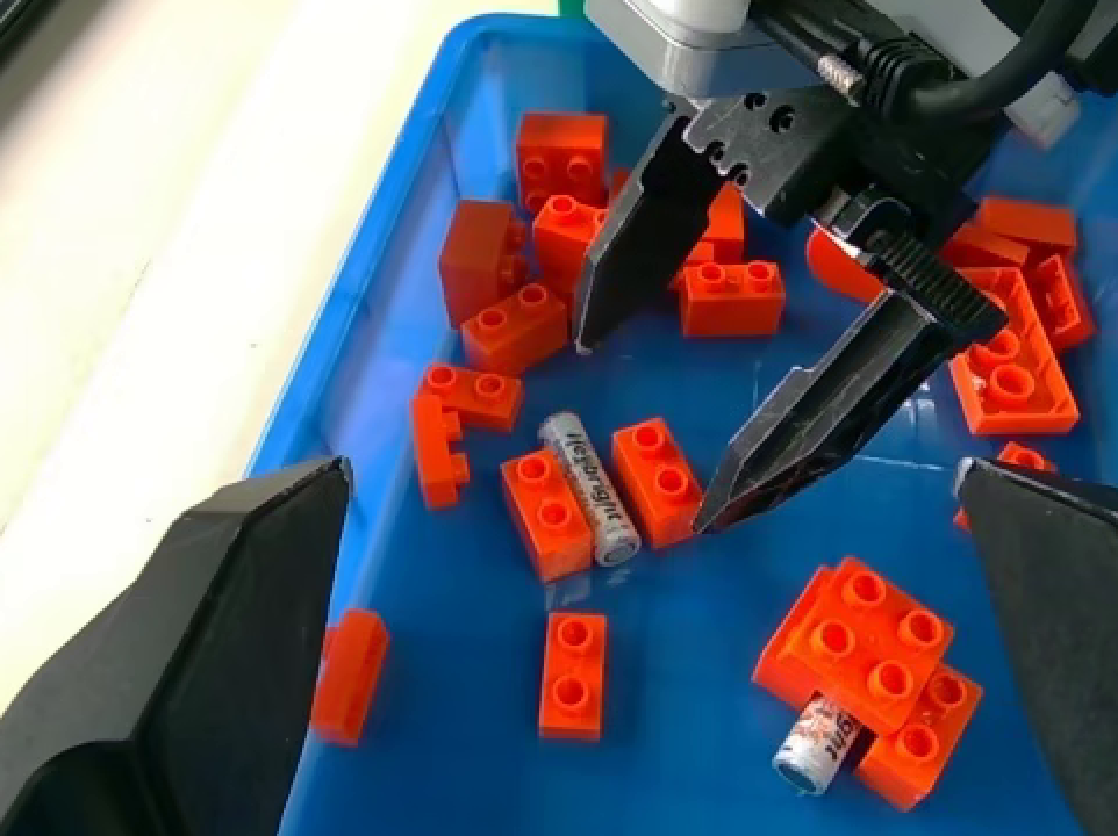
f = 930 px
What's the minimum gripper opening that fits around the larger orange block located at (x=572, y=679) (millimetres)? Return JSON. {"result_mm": 15}
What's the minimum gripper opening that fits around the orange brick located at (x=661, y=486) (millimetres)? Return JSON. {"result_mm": 17}
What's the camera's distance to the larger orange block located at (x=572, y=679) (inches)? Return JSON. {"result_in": 8.7}
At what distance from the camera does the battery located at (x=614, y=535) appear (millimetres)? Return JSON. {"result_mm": 242}
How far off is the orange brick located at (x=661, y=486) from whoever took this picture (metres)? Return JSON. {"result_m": 0.240}
